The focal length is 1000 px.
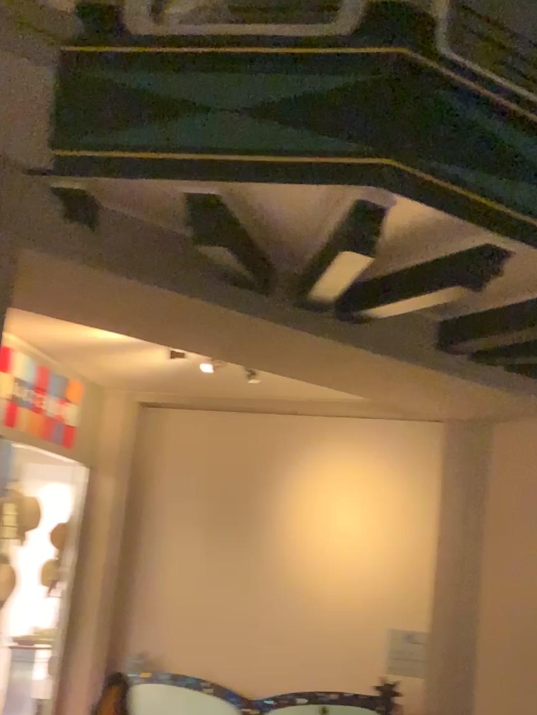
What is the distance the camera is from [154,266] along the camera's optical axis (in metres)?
3.70

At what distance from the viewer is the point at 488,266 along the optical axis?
367cm

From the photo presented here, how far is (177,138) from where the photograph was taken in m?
3.36

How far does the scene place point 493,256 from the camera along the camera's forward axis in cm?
362

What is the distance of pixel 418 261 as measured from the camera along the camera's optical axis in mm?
3633

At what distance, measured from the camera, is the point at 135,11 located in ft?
12.0

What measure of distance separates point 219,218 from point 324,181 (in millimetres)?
573

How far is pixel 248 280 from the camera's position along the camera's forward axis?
3910 mm

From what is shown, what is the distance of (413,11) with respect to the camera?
11.0ft

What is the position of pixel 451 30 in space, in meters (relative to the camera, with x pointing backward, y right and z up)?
(-3.49, 0.63, 1.11)

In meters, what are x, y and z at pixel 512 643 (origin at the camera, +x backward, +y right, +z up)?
(-4.84, 1.21, -1.41)

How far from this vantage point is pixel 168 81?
3.44 meters

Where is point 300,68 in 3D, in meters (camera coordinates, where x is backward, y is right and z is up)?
(-3.36, 0.11, 0.94)
